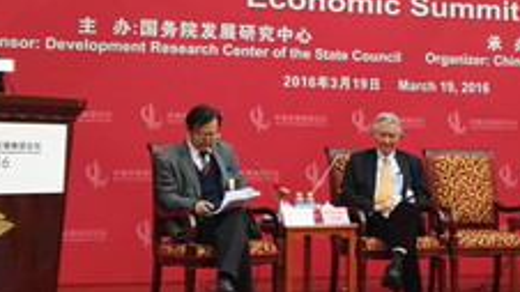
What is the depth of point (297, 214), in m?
5.084
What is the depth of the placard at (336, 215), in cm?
527.0
